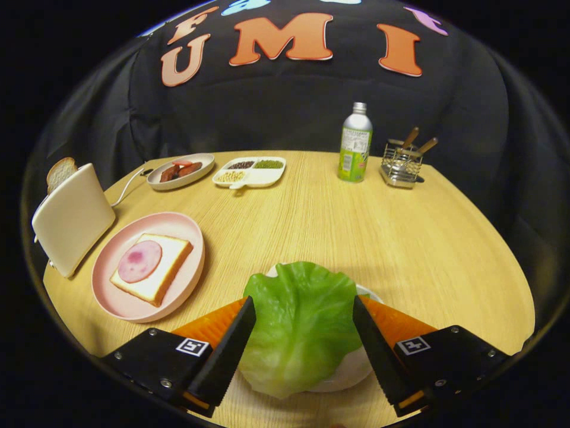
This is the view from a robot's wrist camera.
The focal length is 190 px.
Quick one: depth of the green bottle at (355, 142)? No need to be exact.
~33 cm.
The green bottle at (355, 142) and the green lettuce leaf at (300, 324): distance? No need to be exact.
~35 cm.
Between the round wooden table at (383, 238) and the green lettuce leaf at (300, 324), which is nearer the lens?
The green lettuce leaf.
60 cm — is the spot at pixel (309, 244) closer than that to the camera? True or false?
True.
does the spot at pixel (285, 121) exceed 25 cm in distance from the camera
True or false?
True.
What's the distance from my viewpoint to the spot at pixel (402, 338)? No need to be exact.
~7 cm.
